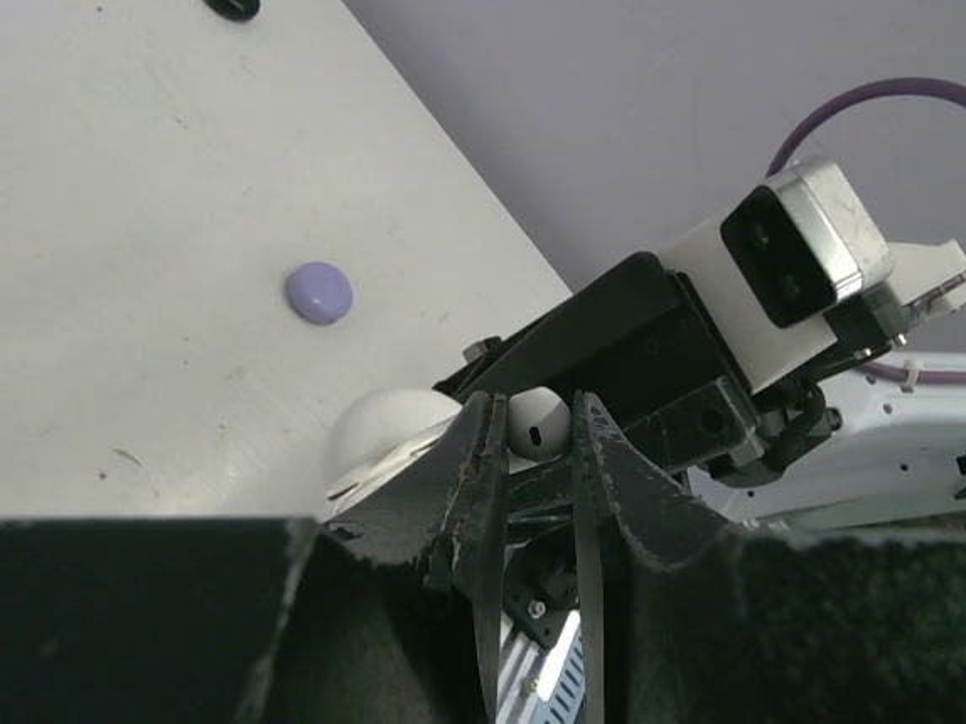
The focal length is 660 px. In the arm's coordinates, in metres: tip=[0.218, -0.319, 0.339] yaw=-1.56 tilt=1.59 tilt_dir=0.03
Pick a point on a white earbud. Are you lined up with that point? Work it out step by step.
White earbud: pixel (536, 412)
Spot straight below the gripper: (540, 405)
Error right in the picture ≈ -0.004 m
Error up in the picture ≈ -0.005 m
Picture right, in the arm's axes = (cos(yaw), sin(yaw)) = (cos(-1.56), sin(-1.56)) = (0.011, -1.000)
Picture up, in the arm's axes = (-sin(yaw), cos(yaw)) = (1.000, 0.011)
Move = error right * picture right + error up * picture up = -0.004 * (0.011, -1.000) + (-0.005) * (1.000, 0.011) = (-0.005, 0.004) m
Goal = tip + move = (0.218, -0.319) + (-0.005, 0.004) = (0.213, -0.315) m
Distance to move = sqrt((-0.005)^2 + 0.004^2) = 0.006 m
Lined up (within 0.02 m)? 0.006 < 0.02, so yes
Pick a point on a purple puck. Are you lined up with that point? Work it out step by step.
Purple puck: pixel (316, 289)
Spot straight below the gripper: (540, 405)
Error right in the picture ≈ 0.032 m (as if seen from straight overhead; perspective puts the point's pixel left of the landing spot)
Error up in the picture ≈ 0.262 m
Picture right, in the arm's axes = (cos(yaw), sin(yaw)) = (cos(-1.56), sin(-1.56)) = (0.011, -1.000)
Picture up, in the arm's axes = (-sin(yaw), cos(yaw)) = (1.000, 0.011)
Move = error right * picture right + error up * picture up = 0.032 * (0.011, -1.000) + 0.262 * (1.000, 0.011) = (0.262, -0.029) m
Goal = tip + move = (0.218, -0.319) + (0.262, -0.029) = (0.480, -0.348) m
Distance to move = sqrt(0.262^2 + (-0.029)^2) = 0.264 m
Lined up (within 0.02 m)? 0.264 >= 0.02, so no
